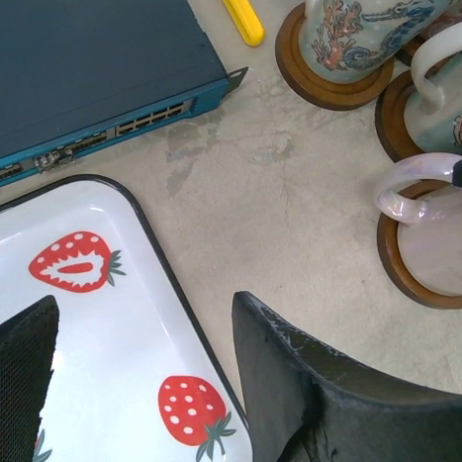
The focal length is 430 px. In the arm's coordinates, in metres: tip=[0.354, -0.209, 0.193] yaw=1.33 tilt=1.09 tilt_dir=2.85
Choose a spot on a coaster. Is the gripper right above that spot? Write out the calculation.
Coaster: at (334, 96)
Going straight down, the gripper lands at: (132, 322)
Offset right in the picture ≈ 0.169 m
Offset up in the picture ≈ 0.193 m
Picture right, in the arm's axes = (cos(yaw), sin(yaw)) = (cos(1.33), sin(1.33)) = (0.238, 0.971)
Picture up, in the arm's axes = (-sin(yaw), cos(yaw)) = (-0.971, 0.238)
Move = offset right × picture right + offset up × picture up = 0.169 × (0.238, 0.971) + 0.193 × (-0.971, 0.238) = (-0.147, 0.210) m
New position = tip + move = (0.354, -0.209) + (-0.147, 0.210) = (0.207, 0.001) m
Length of the move = √((-0.147)² + 0.210²) = 0.256 m
Lined up (within 0.02 m)? 0.256 ≥ 0.02, so no
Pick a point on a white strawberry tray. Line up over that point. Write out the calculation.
White strawberry tray: at (141, 405)
Going straight down, the gripper lands at: (132, 322)
Offset right in the picture ≈ 0.008 m
Offset up in the picture ≈ -0.058 m
Picture right, in the arm's axes = (cos(yaw), sin(yaw)) = (cos(1.33), sin(1.33)) = (0.238, 0.971)
Picture up, in the arm's axes = (-sin(yaw), cos(yaw)) = (-0.971, 0.238)
Move = offset right × picture right + offset up × picture up = 0.008 × (0.238, 0.971) + (-0.058) × (-0.971, 0.238) = (0.058, -0.006) m
New position = tip + move = (0.354, -0.209) + (0.058, -0.006) = (0.412, -0.215) m
Length of the move = √(0.058² + (-0.006)²) = 0.058 m
Lined up already (within 0.02 m)? 0.058 ≥ 0.02, so no
